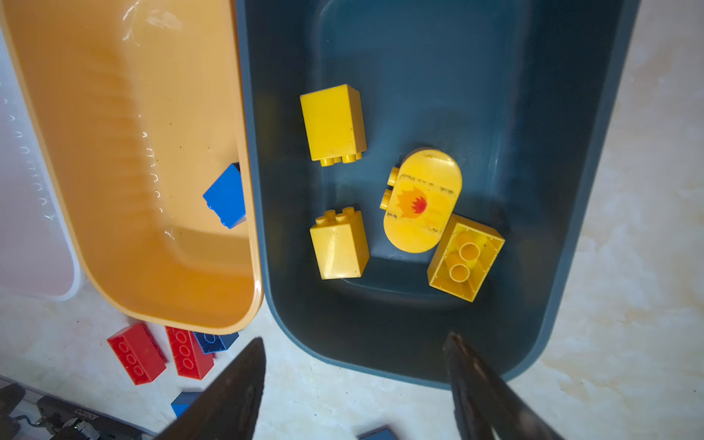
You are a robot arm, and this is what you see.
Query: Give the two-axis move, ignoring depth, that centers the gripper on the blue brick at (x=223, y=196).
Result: 9.7 centimeters left and 1.3 centimeters up to line up with the blue brick at (x=223, y=196).
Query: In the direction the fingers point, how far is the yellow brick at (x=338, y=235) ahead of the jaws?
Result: 8.6 centimeters ahead.
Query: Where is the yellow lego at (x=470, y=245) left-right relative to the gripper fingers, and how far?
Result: About 7.9 centimeters right, I think.
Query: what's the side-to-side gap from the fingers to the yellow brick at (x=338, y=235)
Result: About 1.0 centimeters left.
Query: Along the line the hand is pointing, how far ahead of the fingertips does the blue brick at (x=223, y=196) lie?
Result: Close to 11.0 centimeters.
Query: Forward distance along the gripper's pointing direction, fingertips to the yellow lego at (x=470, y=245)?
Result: 7.5 centimeters from the fingertips.
